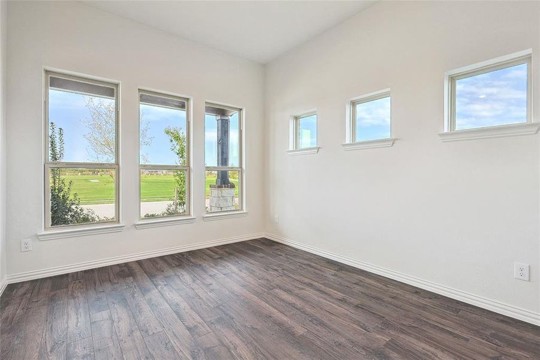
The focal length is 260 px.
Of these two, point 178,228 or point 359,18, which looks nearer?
point 359,18

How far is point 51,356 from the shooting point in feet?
5.32

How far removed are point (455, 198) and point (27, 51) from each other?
4.60 metres

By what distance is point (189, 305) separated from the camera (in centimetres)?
226

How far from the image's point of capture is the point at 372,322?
2.01 metres

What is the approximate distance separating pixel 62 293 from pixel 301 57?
415 centimetres

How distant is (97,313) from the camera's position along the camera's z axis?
83.4 inches

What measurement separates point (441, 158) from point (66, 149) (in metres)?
4.12

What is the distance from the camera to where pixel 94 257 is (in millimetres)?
3168

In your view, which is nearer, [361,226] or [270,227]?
[361,226]

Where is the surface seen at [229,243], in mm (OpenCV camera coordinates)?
(-676, 1048, 4316)

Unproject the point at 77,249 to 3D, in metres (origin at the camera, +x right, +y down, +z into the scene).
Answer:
(-2.27, 0.81, 3.06)

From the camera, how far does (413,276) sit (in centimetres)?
272

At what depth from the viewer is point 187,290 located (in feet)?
8.37

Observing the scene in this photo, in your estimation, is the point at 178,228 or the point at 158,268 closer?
the point at 158,268

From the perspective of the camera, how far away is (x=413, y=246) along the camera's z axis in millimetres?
2729

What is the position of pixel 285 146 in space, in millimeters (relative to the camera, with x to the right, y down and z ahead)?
(258, -561, 4312)

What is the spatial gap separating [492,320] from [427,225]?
2.88ft

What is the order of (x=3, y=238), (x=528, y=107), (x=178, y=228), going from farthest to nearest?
(x=178, y=228) → (x=3, y=238) → (x=528, y=107)

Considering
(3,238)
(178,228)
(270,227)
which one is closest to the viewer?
(3,238)

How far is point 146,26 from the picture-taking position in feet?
11.6

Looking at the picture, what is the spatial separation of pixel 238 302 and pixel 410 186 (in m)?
2.08

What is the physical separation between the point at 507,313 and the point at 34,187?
4668mm
